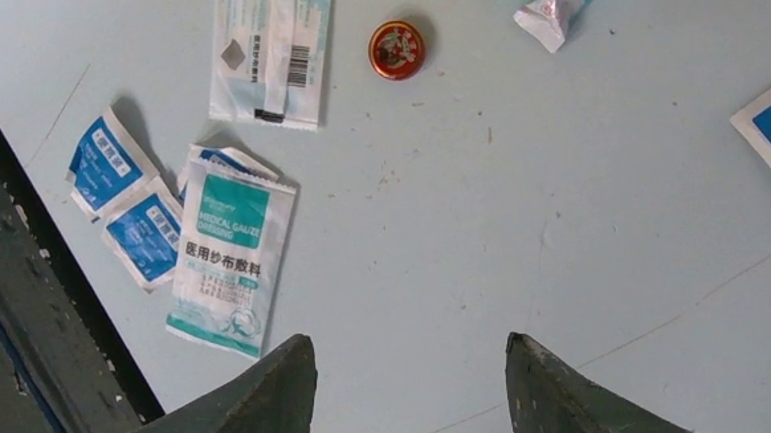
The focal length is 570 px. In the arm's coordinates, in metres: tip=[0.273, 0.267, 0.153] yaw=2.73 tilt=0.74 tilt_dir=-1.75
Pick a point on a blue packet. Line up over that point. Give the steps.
Blue packet: at (111, 171)
Where the gripper would land: (468, 267)
Gap right in the image ≈ -0.192 m
Gap up in the image ≈ 0.047 m
Image right, in the arm's axes = (cos(yaw), sin(yaw)) = (cos(2.73), sin(2.73)) = (-0.916, 0.400)
Image up, in the arm's axes = (-sin(yaw), cos(yaw)) = (-0.400, -0.916)
Move = gap right * image right + gap up * image up = -0.192 * (-0.916, 0.400) + 0.047 * (-0.400, -0.916) = (0.157, -0.120) m
Goal = tip + move = (0.273, 0.267) + (0.157, -0.120) = (0.430, 0.147) m
Distance to move = sqrt(0.157^2 + (-0.120)^2) = 0.198 m
Lined up to begin with (within 0.02 m)? 0.198 >= 0.02, so no
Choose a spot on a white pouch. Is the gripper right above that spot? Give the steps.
White pouch: at (236, 203)
Where the gripper would land: (468, 267)
Gap right in the image ≈ -0.121 m
Gap up in the image ≈ 0.031 m
Image right, in the arm's axes = (cos(yaw), sin(yaw)) = (cos(2.73), sin(2.73)) = (-0.916, 0.400)
Image up, in the arm's axes = (-sin(yaw), cos(yaw)) = (-0.400, -0.916)
Move = gap right * image right + gap up * image up = -0.121 * (-0.916, 0.400) + 0.031 * (-0.400, -0.916) = (0.098, -0.077) m
Goal = tip + move = (0.273, 0.267) + (0.098, -0.077) = (0.371, 0.190) m
Distance to move = sqrt(0.098^2 + (-0.077)^2) = 0.125 m
Lined up (within 0.02 m)? 0.125 >= 0.02, so no
